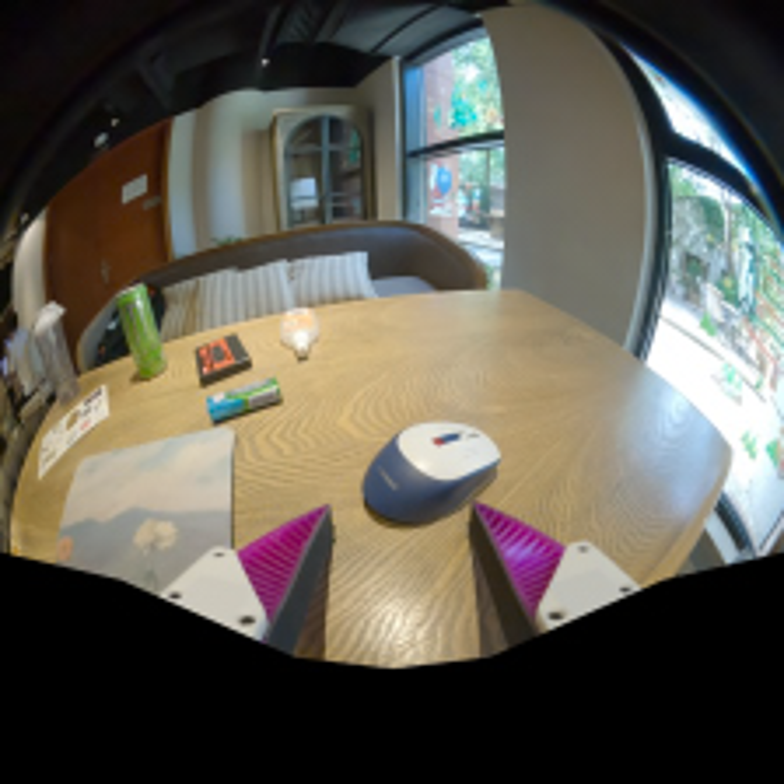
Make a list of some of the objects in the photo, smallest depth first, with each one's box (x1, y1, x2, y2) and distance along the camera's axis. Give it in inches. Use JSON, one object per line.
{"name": "white and blue computer mouse", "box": [364, 424, 500, 522], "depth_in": 7.7}
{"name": "blue and green battery pack", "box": [206, 378, 284, 424], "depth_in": 11.4}
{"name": "green can", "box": [116, 284, 168, 378], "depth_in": 14.7}
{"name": "black and orange box", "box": [196, 332, 252, 385], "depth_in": 15.2}
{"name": "light bulb", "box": [280, 308, 318, 360], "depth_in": 16.7}
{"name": "striped pillow", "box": [192, 270, 245, 332], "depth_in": 42.7}
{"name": "striped pillow", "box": [238, 259, 298, 318], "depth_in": 43.4}
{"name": "striped pillow", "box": [161, 280, 196, 343], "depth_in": 44.8}
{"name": "striped pillow", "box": [290, 252, 378, 308], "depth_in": 46.0}
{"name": "brown sofa", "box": [77, 220, 486, 371], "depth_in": 55.1}
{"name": "glass door cabinet", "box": [273, 108, 371, 231], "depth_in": 75.9}

